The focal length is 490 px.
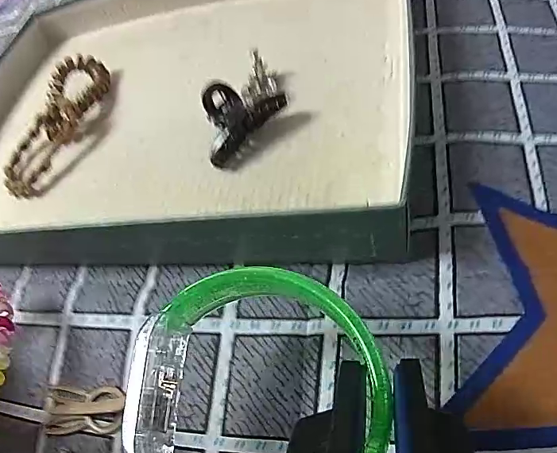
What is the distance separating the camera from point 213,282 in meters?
0.141

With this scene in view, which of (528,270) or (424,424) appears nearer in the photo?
(424,424)

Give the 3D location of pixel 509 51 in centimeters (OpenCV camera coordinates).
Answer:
(11.6, -9.4, 22.3)

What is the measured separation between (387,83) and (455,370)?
14.2 cm

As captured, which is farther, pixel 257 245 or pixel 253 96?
pixel 253 96

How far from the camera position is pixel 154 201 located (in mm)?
219

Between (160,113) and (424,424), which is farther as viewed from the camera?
(160,113)

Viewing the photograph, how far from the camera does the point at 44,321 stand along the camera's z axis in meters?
0.202

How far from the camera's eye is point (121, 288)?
0.198 meters

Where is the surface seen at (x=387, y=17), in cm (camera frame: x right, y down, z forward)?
(5.8, -12.1, 25.9)

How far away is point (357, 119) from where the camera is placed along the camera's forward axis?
0.710 feet

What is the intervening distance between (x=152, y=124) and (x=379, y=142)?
4.75 inches

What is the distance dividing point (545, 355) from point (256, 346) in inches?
3.92

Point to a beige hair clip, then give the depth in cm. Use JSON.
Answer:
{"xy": [83, 408], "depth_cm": 17.3}

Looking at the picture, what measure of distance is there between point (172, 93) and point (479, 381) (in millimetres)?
211

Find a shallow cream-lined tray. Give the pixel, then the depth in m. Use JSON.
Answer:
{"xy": [166, 241], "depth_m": 0.179}

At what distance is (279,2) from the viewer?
29.3cm

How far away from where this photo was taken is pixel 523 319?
5.81 inches

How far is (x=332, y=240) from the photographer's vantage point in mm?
164
